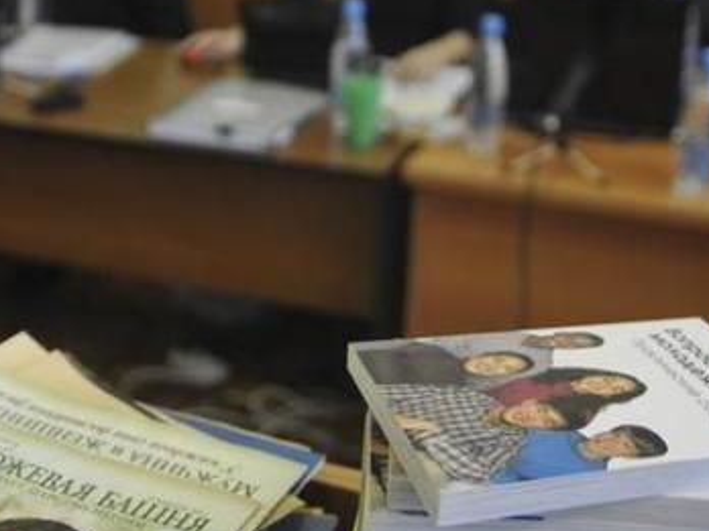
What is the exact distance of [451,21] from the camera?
2.73m

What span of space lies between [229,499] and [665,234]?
1326 mm

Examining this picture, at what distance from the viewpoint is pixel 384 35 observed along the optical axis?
2.74m

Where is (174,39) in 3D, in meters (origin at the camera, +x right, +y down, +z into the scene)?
(-0.47, -0.58, 3.06)

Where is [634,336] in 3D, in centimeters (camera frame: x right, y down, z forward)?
(18, 5, 79)

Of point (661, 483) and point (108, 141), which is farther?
point (108, 141)

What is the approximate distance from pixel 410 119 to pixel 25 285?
4.55 feet

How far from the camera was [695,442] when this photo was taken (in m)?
0.66

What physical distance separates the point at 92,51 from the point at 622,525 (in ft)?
6.78

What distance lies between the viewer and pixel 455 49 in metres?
2.50

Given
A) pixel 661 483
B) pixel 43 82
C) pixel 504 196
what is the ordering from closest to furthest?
1. pixel 661 483
2. pixel 504 196
3. pixel 43 82

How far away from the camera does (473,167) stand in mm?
1990

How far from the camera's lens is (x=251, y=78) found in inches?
95.7

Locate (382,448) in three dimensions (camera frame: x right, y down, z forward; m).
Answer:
(0.02, 0.11, 0.73)

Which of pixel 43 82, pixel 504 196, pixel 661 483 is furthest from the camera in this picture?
pixel 43 82

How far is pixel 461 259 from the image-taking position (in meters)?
2.06

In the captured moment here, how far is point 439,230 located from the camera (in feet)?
6.73

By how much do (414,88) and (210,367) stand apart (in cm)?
82

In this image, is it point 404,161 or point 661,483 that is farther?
point 404,161

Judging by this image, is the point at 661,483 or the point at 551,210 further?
the point at 551,210

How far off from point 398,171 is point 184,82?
2.07 feet

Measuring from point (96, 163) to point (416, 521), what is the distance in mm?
1828

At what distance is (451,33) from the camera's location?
2707mm
